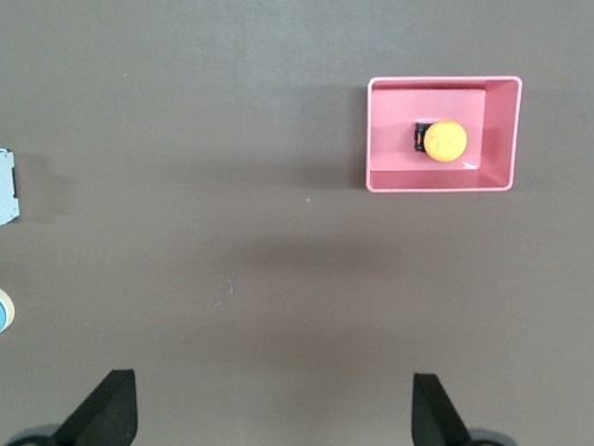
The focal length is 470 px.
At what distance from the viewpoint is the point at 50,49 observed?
49.4 centimetres

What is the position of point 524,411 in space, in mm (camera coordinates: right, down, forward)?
(292, 242, 598)

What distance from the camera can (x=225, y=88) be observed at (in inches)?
19.73

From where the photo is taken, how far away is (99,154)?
1.711 feet

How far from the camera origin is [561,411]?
0.597 metres

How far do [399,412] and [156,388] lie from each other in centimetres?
31.0

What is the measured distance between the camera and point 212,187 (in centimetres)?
52.9

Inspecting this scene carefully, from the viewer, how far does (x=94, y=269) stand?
0.557 m

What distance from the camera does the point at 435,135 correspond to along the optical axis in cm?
43.3

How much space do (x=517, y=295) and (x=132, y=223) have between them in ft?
1.512

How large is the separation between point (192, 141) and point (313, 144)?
0.432 ft

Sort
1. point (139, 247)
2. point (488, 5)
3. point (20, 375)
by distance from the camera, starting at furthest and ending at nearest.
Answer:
point (20, 375), point (139, 247), point (488, 5)

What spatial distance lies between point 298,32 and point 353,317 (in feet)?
1.080

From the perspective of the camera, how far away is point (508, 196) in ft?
1.728

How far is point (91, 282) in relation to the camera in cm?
56.1

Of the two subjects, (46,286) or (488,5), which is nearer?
(488,5)

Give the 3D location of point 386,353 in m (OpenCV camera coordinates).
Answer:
(0.110, 0.161, 0.580)

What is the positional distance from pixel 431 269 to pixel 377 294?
6.9 centimetres

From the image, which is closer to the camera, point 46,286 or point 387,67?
point 387,67

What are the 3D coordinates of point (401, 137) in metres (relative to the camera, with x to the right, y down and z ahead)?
(0.114, -0.094, 0.512)

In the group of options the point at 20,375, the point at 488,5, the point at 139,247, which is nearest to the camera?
the point at 488,5

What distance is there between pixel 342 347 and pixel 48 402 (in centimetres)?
38.1
